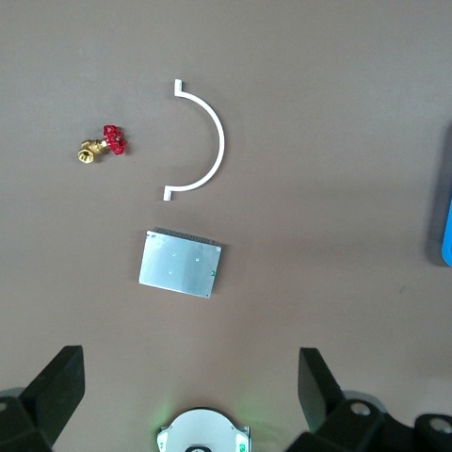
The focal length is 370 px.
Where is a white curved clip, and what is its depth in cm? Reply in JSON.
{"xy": [178, 91], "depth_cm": 58.9}
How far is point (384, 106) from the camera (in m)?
0.599
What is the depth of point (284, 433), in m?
0.757
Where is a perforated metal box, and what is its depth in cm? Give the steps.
Position in the image: (180, 261)
Opposite edges: (143, 254), (217, 270)
Apparent size = √((217 − 143)² + (270 − 254)²) = 76 px
Physical size ≈ 13.1 cm
Depth = focal length × physical size ÷ apparent size = 370 × 13.1 ÷ 76 = 63.8 cm
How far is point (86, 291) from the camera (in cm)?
69.7
